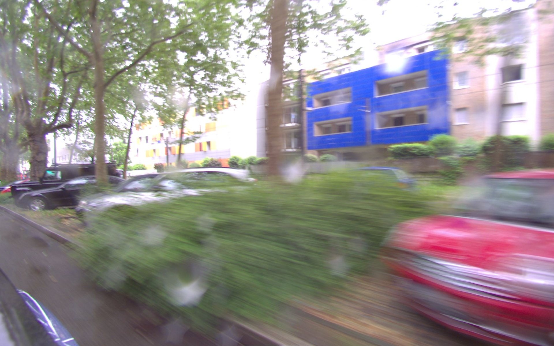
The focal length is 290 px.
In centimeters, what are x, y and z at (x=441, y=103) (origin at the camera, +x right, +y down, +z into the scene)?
(1296, -510, 2211)

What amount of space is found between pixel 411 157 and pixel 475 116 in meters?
6.41

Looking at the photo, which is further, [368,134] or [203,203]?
[368,134]

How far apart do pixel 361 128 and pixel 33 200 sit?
2359cm

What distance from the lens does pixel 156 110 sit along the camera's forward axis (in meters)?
29.9

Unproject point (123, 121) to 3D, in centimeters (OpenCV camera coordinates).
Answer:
(-1895, -624, 3665)

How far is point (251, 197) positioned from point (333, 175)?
2070 mm

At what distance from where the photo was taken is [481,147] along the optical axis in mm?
17990

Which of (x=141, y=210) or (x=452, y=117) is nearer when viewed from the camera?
(x=141, y=210)

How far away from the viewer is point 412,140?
23458 mm

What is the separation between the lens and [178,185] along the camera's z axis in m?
5.16

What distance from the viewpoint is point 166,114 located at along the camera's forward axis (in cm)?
3108

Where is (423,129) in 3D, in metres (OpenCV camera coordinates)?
(12.00, -3.26, 22.94)

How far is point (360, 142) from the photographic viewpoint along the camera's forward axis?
26.4 meters

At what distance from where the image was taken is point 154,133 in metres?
54.9

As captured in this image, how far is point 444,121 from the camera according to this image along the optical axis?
2201 centimetres

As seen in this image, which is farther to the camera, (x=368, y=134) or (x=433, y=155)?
(x=433, y=155)

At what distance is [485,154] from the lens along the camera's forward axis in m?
18.1

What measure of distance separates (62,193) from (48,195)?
1.49 feet

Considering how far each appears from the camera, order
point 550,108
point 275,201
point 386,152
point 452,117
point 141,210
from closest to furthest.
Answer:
point 275,201, point 141,210, point 550,108, point 452,117, point 386,152

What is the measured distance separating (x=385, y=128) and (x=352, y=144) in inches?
127

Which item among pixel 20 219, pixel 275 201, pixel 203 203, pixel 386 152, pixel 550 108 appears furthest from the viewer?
pixel 386 152

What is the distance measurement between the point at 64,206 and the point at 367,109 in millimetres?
23164
